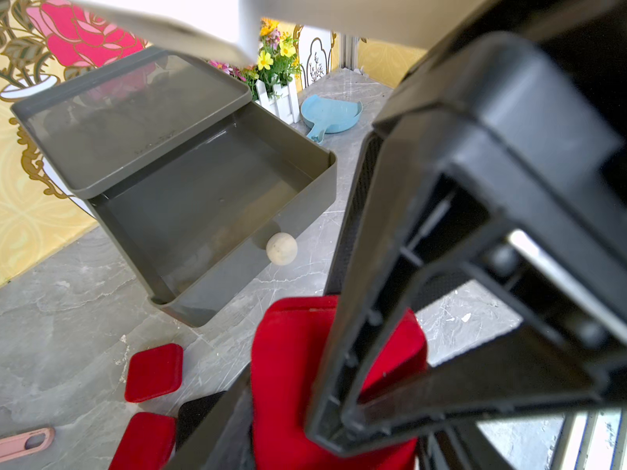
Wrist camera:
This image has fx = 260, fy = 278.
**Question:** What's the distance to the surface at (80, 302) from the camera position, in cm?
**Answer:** 43 cm

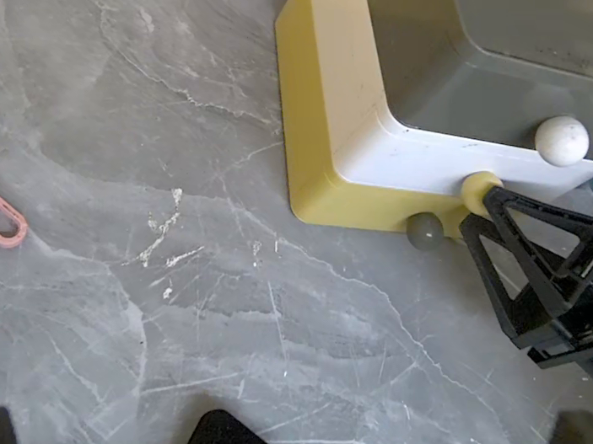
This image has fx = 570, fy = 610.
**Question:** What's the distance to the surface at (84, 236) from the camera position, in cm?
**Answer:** 38 cm

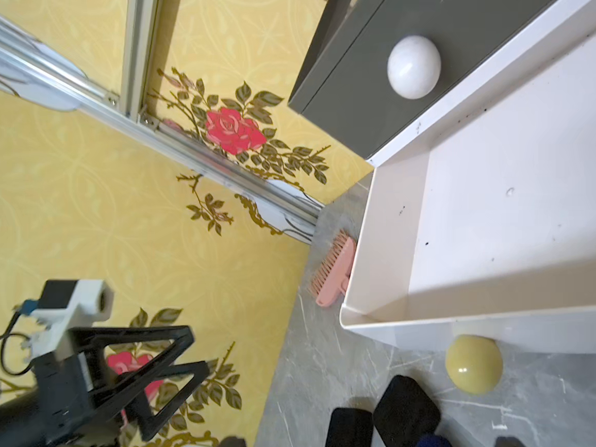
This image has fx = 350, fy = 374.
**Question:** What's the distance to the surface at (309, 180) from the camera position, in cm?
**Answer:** 78 cm

